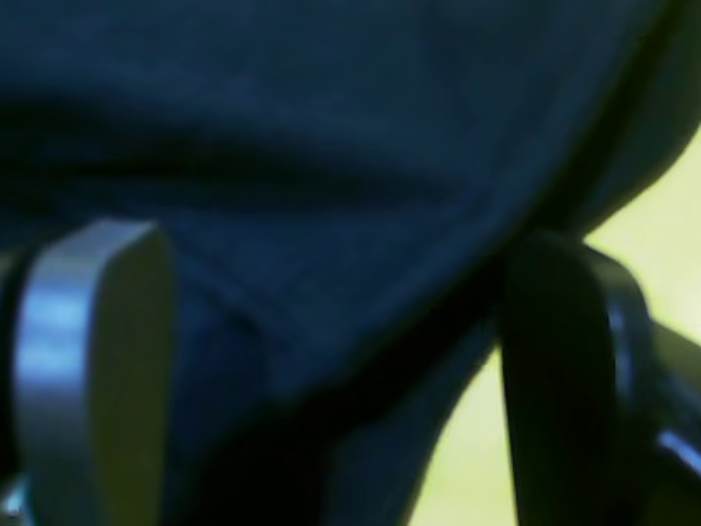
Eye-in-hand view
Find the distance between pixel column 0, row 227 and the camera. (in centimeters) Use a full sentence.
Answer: The camera is separated from pixel column 0, row 227 by 15.5 centimeters.
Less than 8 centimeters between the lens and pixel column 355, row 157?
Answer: no
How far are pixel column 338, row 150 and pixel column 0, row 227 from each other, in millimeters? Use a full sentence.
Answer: A straight line from pixel column 338, row 150 to pixel column 0, row 227 would be 60 millimeters long.
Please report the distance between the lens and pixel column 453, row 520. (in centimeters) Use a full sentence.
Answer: Pixel column 453, row 520 appears at a camera distance of 16.8 centimeters.
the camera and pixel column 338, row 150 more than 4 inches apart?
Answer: yes
